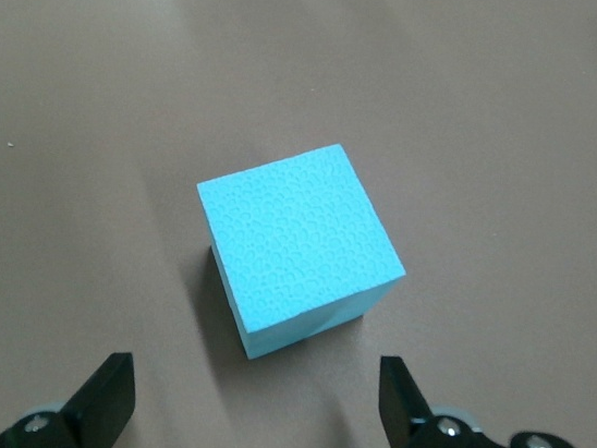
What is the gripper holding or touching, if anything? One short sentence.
The gripper isn't holding or touching anything.
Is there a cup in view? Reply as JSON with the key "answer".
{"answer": "no"}
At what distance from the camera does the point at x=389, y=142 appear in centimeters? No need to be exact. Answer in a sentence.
By my estimate, the point at x=389, y=142 is 25 centimeters from the camera.
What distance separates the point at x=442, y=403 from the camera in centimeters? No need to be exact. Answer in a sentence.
From the viewpoint of this photo, the point at x=442, y=403 is 19 centimeters away.
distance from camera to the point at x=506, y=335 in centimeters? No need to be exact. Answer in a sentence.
By my estimate, the point at x=506, y=335 is 21 centimeters from the camera.
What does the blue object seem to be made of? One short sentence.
It seems to be made of foam.
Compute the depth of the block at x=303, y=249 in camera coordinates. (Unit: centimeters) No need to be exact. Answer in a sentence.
The distance from the camera to the block at x=303, y=249 is 15 centimeters.
